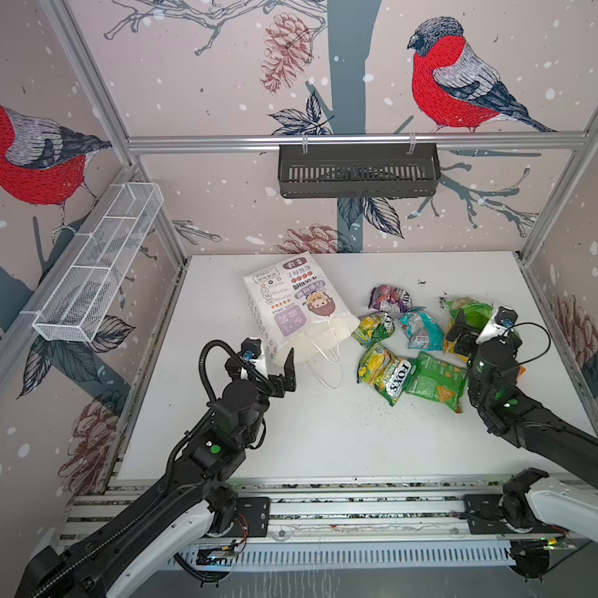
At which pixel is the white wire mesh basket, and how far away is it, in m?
(135, 205), 0.933 m
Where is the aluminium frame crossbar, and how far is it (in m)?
(408, 143), 0.917 m
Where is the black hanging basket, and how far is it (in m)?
(302, 173), 0.950 m
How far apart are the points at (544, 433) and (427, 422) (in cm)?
35.2
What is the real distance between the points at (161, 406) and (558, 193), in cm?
123.2
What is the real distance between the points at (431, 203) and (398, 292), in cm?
30.8
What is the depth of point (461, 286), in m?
1.151
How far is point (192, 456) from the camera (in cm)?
57.9
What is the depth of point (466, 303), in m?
0.962
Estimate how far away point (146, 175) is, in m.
1.013
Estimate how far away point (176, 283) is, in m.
1.223
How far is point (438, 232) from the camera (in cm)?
120.8
